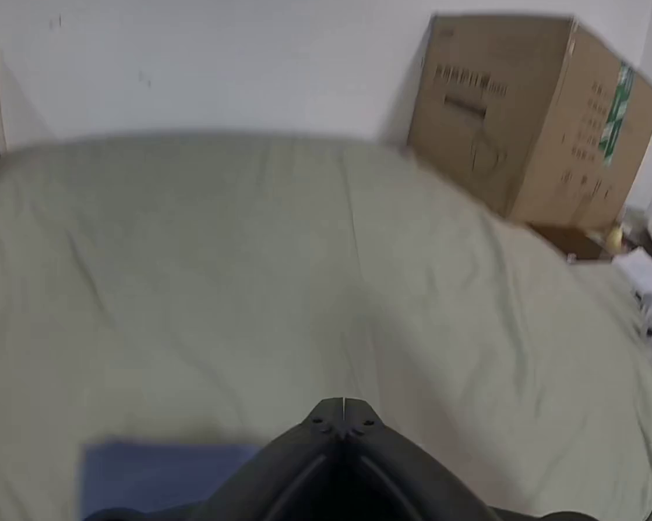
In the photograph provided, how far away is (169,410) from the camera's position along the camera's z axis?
0.249 metres

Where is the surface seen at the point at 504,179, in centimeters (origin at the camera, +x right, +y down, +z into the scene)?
(42.3, -19.5, 69.8)

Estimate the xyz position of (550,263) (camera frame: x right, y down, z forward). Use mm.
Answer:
(444, 8, 557)

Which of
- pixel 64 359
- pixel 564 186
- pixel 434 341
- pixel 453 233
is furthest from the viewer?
pixel 564 186

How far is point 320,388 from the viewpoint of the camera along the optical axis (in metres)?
0.293

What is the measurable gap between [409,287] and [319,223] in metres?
0.192

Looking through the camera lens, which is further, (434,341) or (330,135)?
(330,135)

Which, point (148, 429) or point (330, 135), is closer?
point (148, 429)

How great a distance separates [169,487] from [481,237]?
0.622m

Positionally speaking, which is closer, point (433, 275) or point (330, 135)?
point (433, 275)

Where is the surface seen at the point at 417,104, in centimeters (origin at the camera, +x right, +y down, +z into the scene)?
(32.5, -56.8, 108.5)

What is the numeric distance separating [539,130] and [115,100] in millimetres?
1195

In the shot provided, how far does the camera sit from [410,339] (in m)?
0.360

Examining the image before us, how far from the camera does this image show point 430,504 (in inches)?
2.12

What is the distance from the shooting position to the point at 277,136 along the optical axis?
3.267ft

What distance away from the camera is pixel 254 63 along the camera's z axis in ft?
2.984

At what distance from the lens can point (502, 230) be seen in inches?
25.52

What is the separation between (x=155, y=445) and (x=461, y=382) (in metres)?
0.298

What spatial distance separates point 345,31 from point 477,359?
102.9 centimetres

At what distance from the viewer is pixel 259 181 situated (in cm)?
66.8

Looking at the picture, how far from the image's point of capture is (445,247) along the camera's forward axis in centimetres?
54.5

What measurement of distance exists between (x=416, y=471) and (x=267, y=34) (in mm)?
1113

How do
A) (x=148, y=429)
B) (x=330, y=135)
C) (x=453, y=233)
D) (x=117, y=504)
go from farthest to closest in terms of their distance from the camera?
(x=330, y=135)
(x=453, y=233)
(x=148, y=429)
(x=117, y=504)
